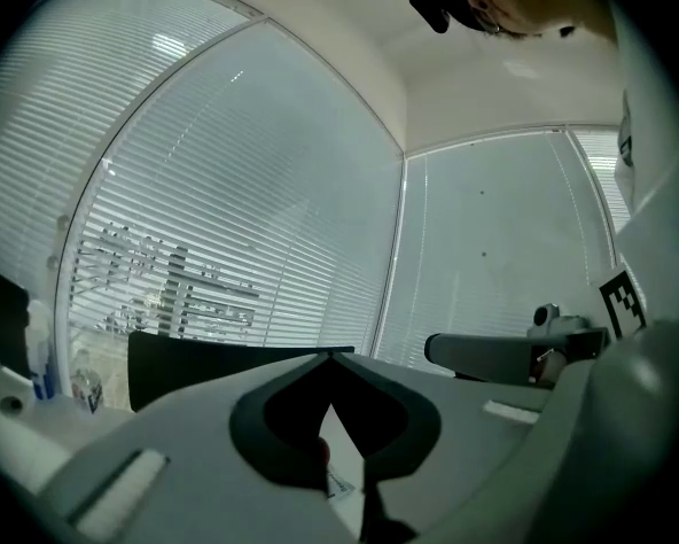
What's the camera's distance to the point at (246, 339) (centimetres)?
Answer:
42.1 centimetres
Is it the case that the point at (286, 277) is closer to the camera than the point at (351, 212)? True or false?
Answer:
True
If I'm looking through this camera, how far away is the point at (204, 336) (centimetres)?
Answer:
34.5 centimetres
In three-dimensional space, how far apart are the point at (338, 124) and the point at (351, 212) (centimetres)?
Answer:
40.6 centimetres
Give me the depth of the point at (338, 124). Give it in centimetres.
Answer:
61.9 centimetres
